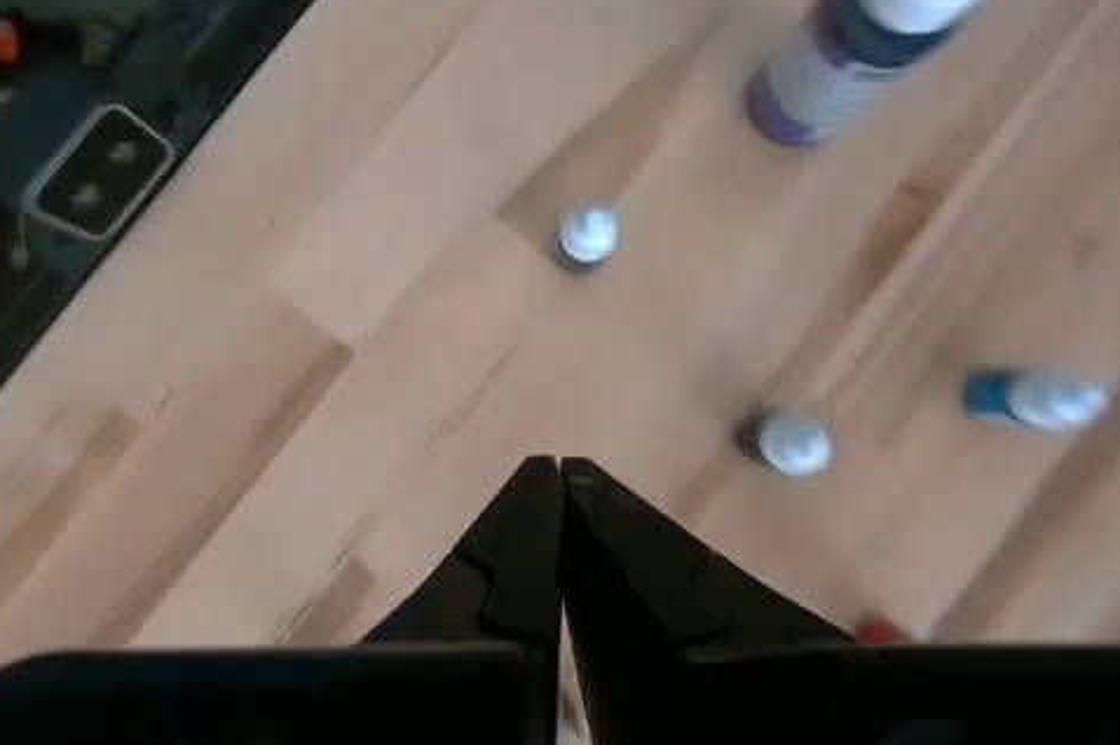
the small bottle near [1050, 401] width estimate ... 1.9 cm
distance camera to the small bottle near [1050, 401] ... 23.1 cm
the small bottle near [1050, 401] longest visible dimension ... 4.3 cm
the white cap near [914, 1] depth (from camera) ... 18.4 cm
